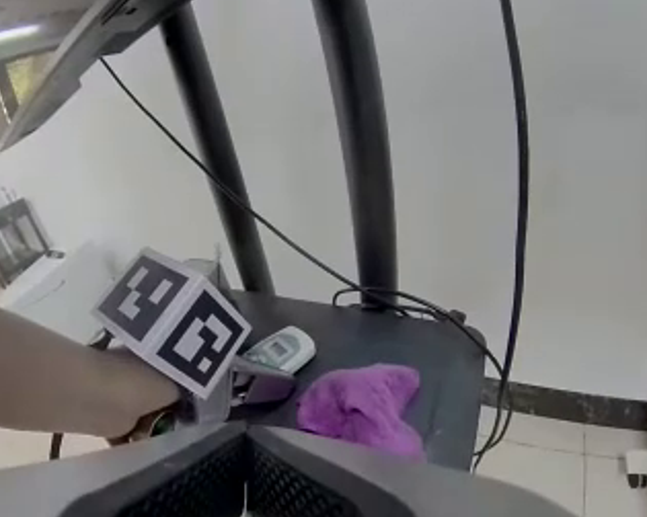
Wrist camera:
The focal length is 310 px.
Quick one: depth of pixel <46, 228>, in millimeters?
1841 millimeters
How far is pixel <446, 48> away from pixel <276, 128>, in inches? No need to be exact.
17 inches
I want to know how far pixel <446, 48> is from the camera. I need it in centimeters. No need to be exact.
53 centimeters
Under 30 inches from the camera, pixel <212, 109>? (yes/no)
Yes
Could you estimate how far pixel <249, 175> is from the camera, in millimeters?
862 millimeters
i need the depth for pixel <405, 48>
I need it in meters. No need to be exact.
0.56 meters
